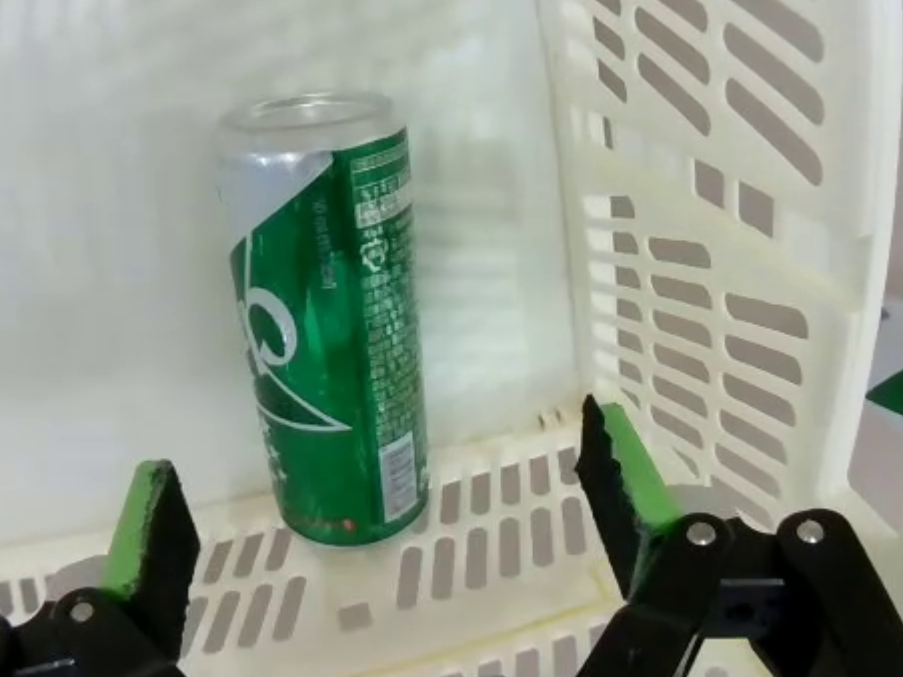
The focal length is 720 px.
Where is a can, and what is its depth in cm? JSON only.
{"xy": [317, 175], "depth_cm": 17.7}
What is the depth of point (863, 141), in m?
0.10
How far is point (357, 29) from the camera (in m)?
0.21
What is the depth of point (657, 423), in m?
0.22
